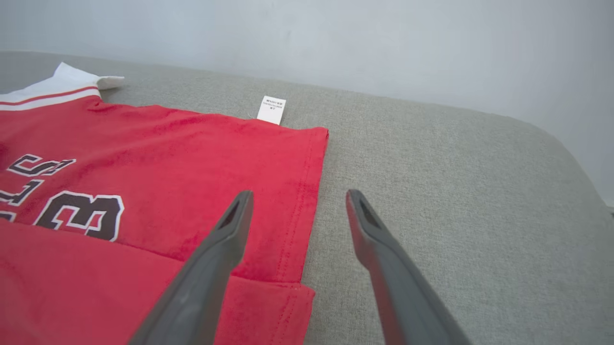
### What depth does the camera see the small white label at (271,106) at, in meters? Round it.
I'd estimate 0.26 m.

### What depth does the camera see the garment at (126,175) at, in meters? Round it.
I'd estimate 0.19 m.

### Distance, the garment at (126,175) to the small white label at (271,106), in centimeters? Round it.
About 15 cm.

